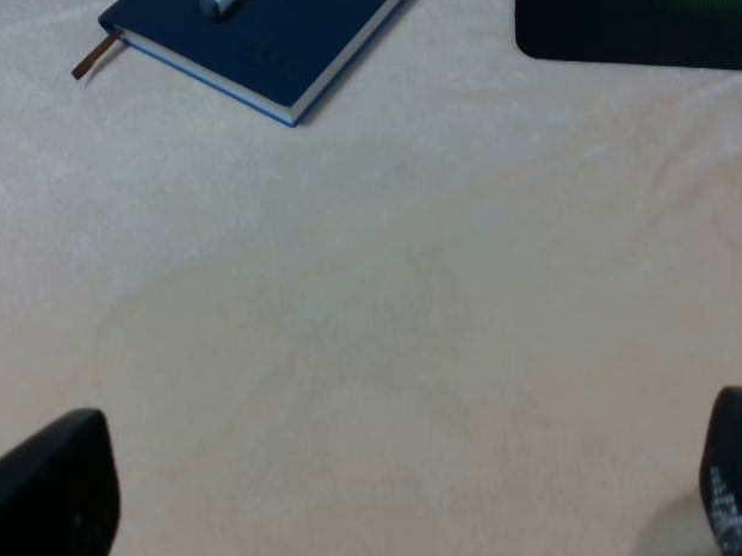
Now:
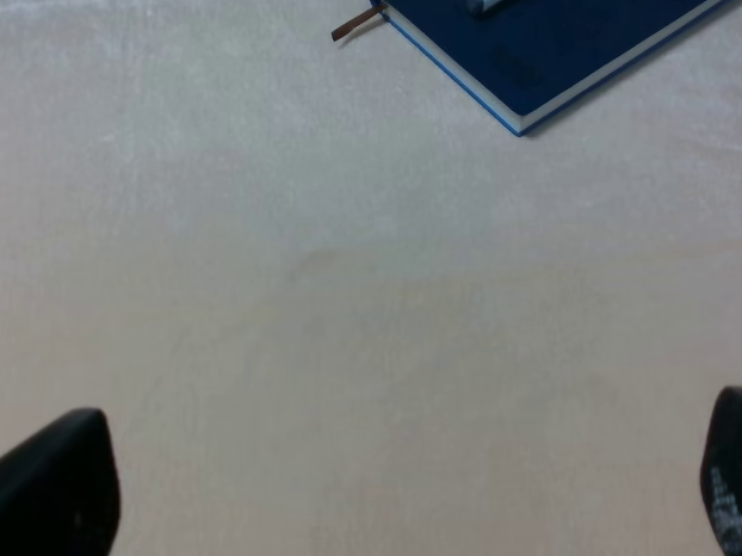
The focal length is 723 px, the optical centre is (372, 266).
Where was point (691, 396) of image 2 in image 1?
[513, 323]
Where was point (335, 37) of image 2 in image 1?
[78, 75]
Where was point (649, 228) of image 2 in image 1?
[436, 180]
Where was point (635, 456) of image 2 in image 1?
[480, 395]
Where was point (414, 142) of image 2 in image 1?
[191, 160]
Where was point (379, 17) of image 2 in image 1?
[119, 43]
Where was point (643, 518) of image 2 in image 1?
[502, 450]
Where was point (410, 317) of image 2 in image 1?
[237, 336]
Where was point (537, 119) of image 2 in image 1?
[306, 106]
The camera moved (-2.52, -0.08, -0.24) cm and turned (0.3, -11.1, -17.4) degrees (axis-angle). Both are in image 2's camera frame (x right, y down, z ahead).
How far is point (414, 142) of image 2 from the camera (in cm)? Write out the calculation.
Same point in image 1: (191, 160)
Lens distortion: small
With the camera's turn undone = (191, 160) rotated by (-0.3, 11.1, 17.4) degrees = (371, 139)
Parallax in x = 371 − 414 = -43 px
Pixels from centre = 371 − 372 = -1 px
Depth = (focal length × move right − pixels from centre × move ahead) / parallax = (723 × (-2.52) − (-1) × (-0.24)) / (-43) = (-1821.96 − 0.24) / (-43) = -1822.2 / (-43) = 42.4 cm
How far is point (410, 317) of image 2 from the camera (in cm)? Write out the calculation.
Same point in image 1: (237, 336)
Lens distortion: small
With the camera's turn undone = (237, 336) rotated by (-0.3, 11.1, 17.4) degrees = (362, 317)
Parallax in x = 362 − 410 = -48 px
Pixels from centre = 362 − 372 = -10 px
Depth = (focal length × move right − pixels from centre × move ahead) / parallax = (723 × (-2.52) − (-10) × (-0.24)) / (-48) = (-1821.96 − 2.4) / (-48) = -1824.36 / (-48) = 38.0 cm
